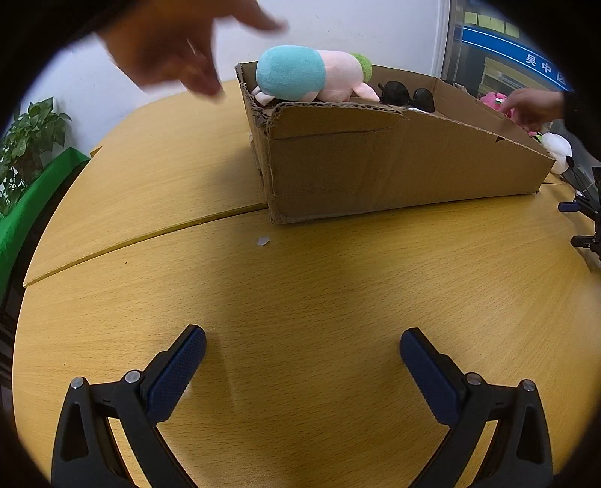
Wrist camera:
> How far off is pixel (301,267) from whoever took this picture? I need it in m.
0.140 m
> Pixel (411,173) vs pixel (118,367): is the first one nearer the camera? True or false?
false
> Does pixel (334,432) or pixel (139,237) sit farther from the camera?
pixel (139,237)
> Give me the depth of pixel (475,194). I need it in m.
0.172 m
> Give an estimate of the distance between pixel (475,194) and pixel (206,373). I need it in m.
0.259 m
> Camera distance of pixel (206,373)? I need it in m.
0.101 m
